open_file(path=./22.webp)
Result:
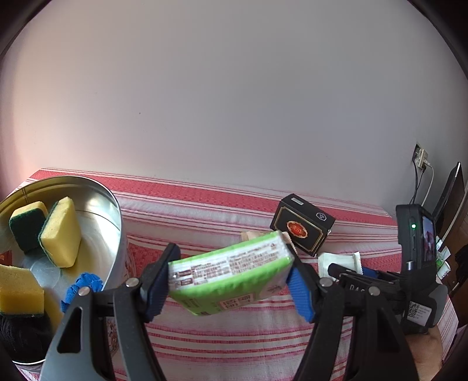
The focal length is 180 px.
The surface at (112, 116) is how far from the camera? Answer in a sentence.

The camera is 28.3cm from the surface at (112, 116).

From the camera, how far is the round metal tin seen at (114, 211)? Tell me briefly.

17.8cm.

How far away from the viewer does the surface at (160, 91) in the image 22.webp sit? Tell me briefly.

Close to 27.4cm.

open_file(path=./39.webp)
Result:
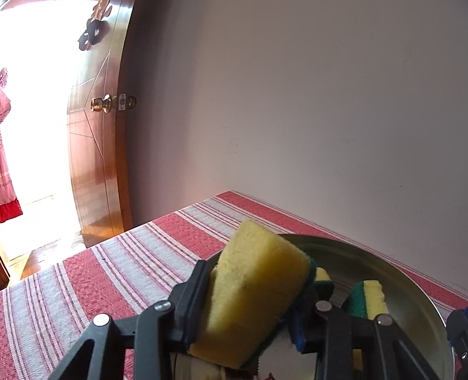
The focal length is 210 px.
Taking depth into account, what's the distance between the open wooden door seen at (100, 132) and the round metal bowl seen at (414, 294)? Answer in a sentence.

The distance is about 89.1cm.

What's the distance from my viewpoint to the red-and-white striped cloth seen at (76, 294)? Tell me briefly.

Roughly 17.1cm from the viewpoint.

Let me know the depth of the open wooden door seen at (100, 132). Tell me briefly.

About 63.1cm.

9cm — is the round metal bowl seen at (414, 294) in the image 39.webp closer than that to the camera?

no

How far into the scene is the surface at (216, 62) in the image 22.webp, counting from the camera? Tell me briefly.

Roughly 25.6cm.

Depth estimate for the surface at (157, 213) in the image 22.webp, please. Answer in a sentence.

The depth is 26.5cm.

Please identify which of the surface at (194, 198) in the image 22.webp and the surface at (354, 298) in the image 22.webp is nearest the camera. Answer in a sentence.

I'd say the surface at (354, 298) in the image 22.webp.

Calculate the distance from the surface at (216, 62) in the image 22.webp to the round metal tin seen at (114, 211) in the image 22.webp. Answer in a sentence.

I'd say 29.5cm.

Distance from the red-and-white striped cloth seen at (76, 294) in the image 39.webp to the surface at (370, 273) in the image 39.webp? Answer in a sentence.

I'd say 34.9cm.

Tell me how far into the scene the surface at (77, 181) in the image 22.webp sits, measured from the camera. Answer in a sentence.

I'd say 18.3cm.

